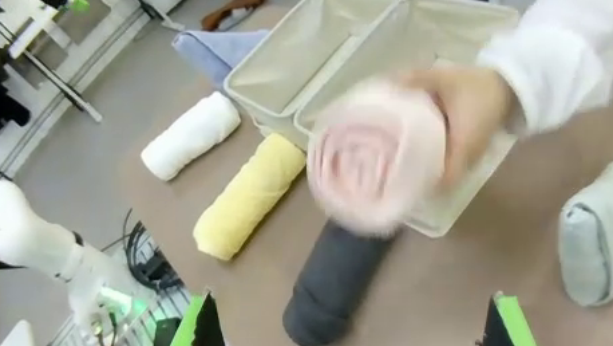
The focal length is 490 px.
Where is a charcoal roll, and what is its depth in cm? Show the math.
Position in the image: (332, 283)
Edge pixels: (304, 266), (363, 297)
Apparent span = sqrt((363 - 304)^2 + (297 - 266)^2) = 67 px
Actual span ≈ 8.5 cm
Distance = focal length * actual span / apparent span = 490 * 8.5 / 67 = 62.2 cm
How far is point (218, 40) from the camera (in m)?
0.986
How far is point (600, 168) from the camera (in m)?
0.550
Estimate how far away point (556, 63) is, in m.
0.383
